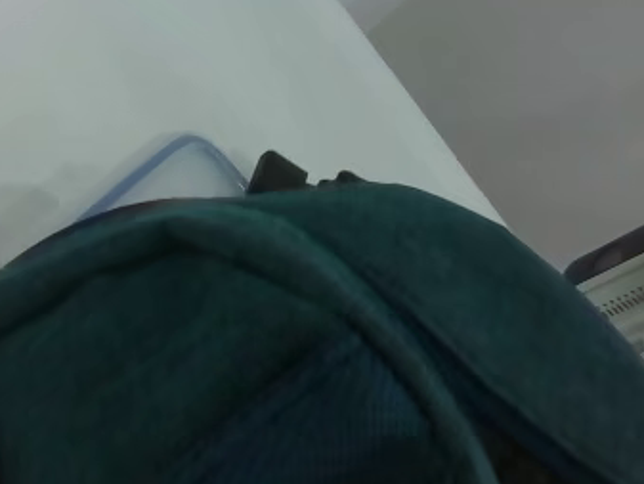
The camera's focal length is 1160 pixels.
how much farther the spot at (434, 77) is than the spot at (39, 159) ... 1.2 m
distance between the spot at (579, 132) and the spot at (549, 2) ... 0.2 m
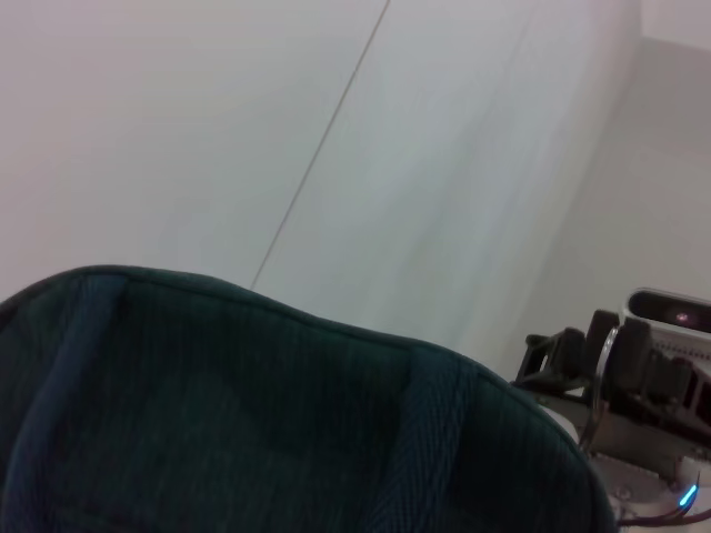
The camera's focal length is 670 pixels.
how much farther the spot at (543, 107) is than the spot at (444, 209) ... 0.2 m
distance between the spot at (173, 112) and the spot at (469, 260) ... 0.8 m
